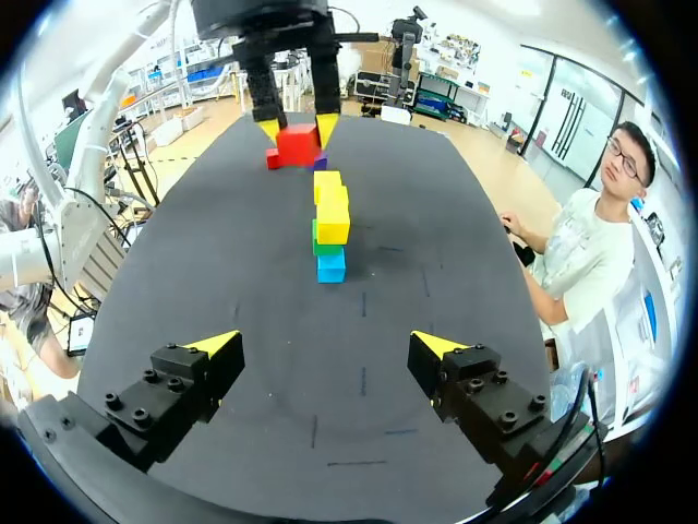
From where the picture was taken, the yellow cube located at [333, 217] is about 21.6 cm away.
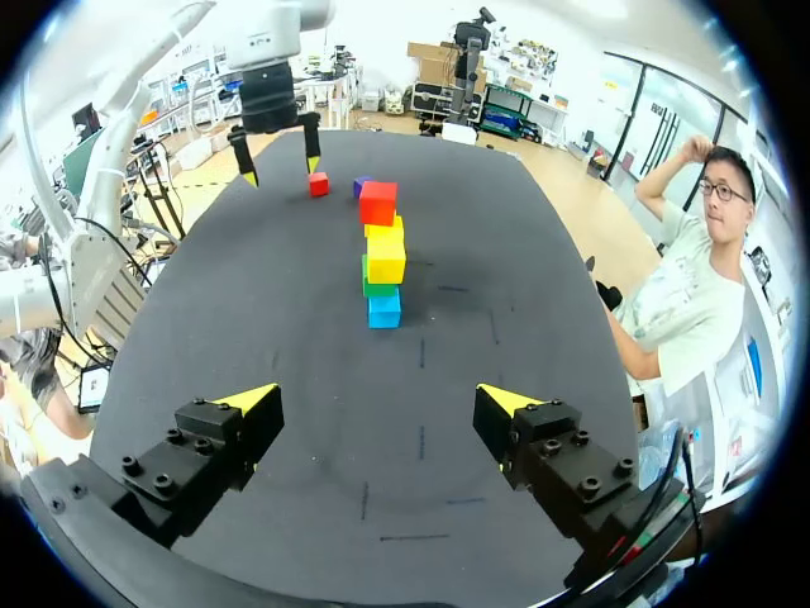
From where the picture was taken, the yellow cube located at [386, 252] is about 21.6 cm away.
